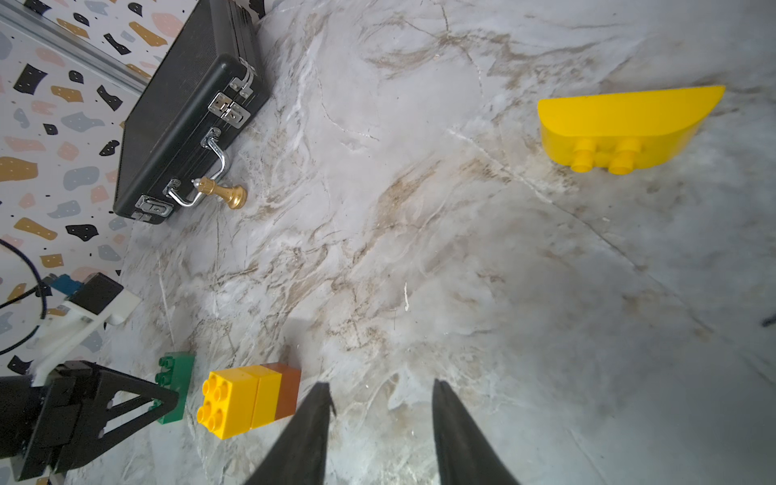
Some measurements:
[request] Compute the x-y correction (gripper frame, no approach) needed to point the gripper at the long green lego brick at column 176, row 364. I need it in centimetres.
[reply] left: 23.1, then down: 16.1
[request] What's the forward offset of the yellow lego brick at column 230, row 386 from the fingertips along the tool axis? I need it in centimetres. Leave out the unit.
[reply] 5.8
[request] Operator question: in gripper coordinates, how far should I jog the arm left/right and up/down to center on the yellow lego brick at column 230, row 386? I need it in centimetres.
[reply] left: 10.2, then down: 7.4
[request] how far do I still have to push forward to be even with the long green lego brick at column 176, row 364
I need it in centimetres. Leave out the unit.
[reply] 14.8
